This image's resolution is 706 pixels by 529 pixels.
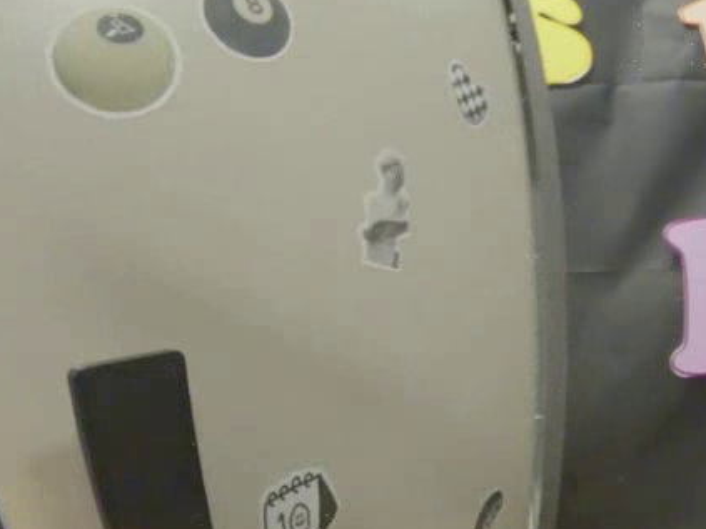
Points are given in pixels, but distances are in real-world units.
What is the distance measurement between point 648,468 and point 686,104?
776mm

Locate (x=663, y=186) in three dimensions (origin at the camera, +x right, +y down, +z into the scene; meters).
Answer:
(0.538, -0.182, 0.849)

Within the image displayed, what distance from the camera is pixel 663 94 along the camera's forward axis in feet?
2.78

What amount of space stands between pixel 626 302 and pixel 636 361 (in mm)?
120

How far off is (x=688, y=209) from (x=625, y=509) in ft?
2.14

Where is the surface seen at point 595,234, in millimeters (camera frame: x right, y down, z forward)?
(420, -74, 896)

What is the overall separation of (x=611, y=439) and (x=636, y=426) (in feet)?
0.18

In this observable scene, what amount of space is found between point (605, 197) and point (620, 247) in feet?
0.34

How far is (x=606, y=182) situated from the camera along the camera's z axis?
89.1cm

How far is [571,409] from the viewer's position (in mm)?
898

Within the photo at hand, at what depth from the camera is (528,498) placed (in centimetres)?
37.9

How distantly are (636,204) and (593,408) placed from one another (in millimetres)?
425

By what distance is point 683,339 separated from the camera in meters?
0.83

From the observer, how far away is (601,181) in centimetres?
89.3

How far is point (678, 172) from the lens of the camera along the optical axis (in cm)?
83.8

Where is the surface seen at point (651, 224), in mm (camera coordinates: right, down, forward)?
(516, -101, 857)

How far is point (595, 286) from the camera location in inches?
35.16

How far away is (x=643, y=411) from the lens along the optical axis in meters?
0.85
